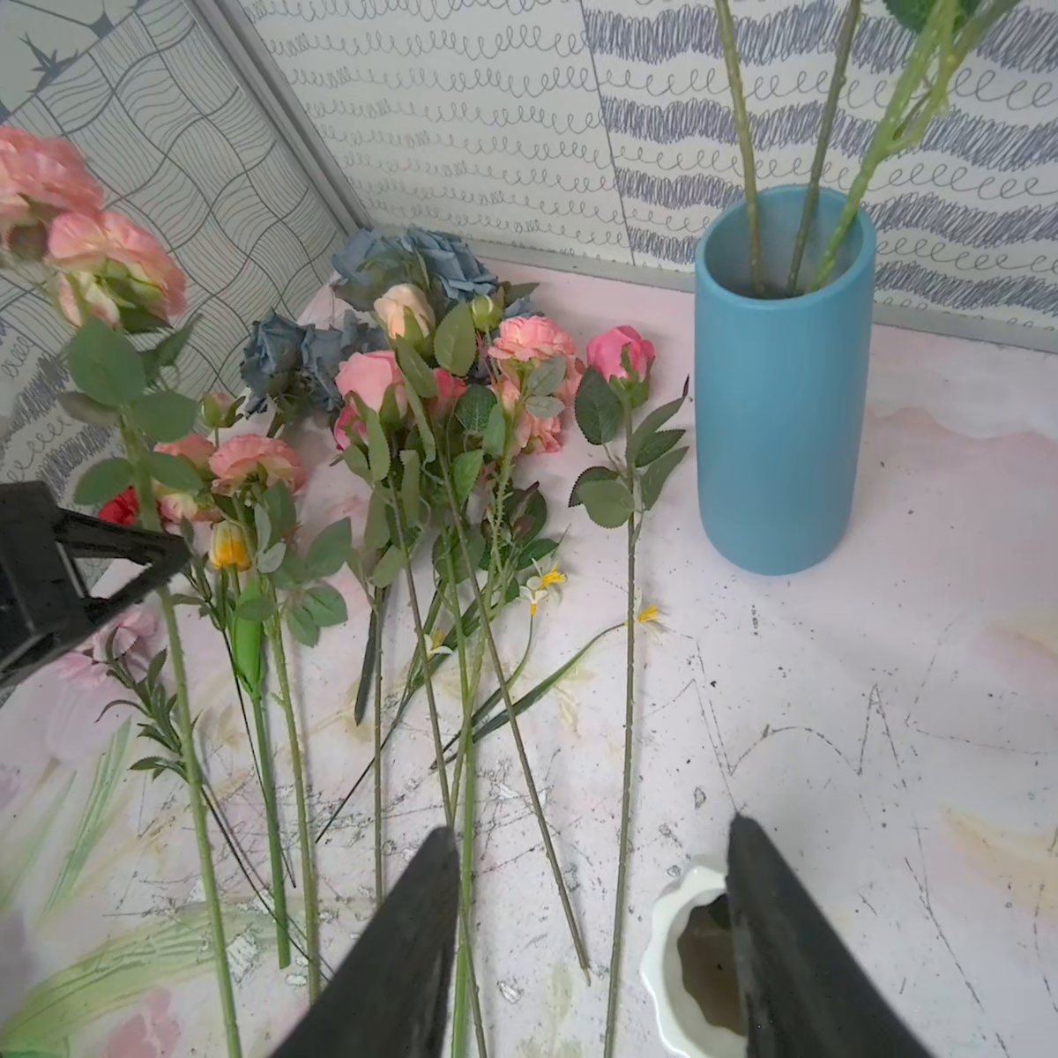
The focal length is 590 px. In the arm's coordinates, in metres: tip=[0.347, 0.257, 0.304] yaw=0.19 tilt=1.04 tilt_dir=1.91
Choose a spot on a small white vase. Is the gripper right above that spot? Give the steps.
Small white vase: at (701, 875)
Spot straight below the gripper: (669, 887)
Gap right in the picture ≈ 0.010 m
Gap up in the picture ≈ 0.003 m
Picture right, in the arm's axes = (cos(yaw), sin(yaw)) = (cos(0.19), sin(0.19)) = (0.982, 0.189)
Picture up, in the arm's axes = (-sin(yaw), cos(yaw)) = (-0.189, 0.982)
Move = gap right × picture right + gap up × picture up = 0.010 × (0.982, 0.189) + 0.003 × (-0.189, 0.982) = (0.009, 0.005) m
Goal = tip + move = (0.347, 0.257) + (0.009, 0.005) = (0.356, 0.262) m
Length of the move = √(0.009² + 0.005²) = 0.010 m
Lined up (within 0.02 m)? 0.010 < 0.02, so yes
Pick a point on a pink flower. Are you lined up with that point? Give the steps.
Pink flower: at (619, 339)
Spot straight below the gripper: (669, 887)
Gap right in the picture ≈ -0.030 m
Gap up in the picture ≈ 0.354 m
Picture right, in the arm's axes = (cos(yaw), sin(yaw)) = (cos(0.19), sin(0.19)) = (0.982, 0.189)
Picture up, in the arm's axes = (-sin(yaw), cos(yaw)) = (-0.189, 0.982)
Move = gap right × picture right + gap up × picture up = -0.030 × (0.982, 0.189) + 0.354 × (-0.189, 0.982) = (-0.096, 0.342) m
Goal = tip + move = (0.347, 0.257) + (-0.096, 0.342) = (0.251, 0.599) m
Length of the move = √((-0.096)² + 0.342²) = 0.355 m
Lined up (within 0.02 m)? 0.355 ≥ 0.02, so no
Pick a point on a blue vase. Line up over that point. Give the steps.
Blue vase: at (783, 350)
Spot straight below the gripper: (669, 887)
Gap right in the picture ≈ 0.061 m
Gap up in the picture ≈ 0.177 m
Picture right, in the arm's axes = (cos(yaw), sin(yaw)) = (cos(0.19), sin(0.19)) = (0.982, 0.189)
Picture up, in the arm's axes = (-sin(yaw), cos(yaw)) = (-0.189, 0.982)
Move = gap right × picture right + gap up × picture up = 0.061 × (0.982, 0.189) + 0.177 × (-0.189, 0.982) = (0.026, 0.185) m
Goal = tip + move = (0.347, 0.257) + (0.026, 0.185) = (0.373, 0.442) m
Length of the move = √(0.026² + 0.185²) = 0.187 m
Lined up before moving (within 0.02 m)? 0.187 ≥ 0.02, so no
